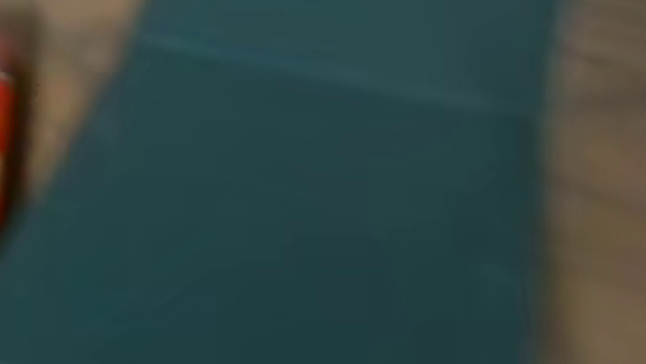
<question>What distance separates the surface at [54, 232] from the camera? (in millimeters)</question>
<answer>It's about 290 mm away.</answer>
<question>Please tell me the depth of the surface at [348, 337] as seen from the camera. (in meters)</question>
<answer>It's about 0.274 m away.</answer>
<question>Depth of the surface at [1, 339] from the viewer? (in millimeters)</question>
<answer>The surface at [1, 339] sits about 259 mm away.</answer>
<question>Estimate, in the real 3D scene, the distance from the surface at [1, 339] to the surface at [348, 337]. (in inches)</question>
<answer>Approximately 4.9 in.</answer>
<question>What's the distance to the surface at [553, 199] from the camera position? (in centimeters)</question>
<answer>Roughly 34.4 cm.</answer>
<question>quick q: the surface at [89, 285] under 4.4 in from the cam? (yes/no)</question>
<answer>no</answer>
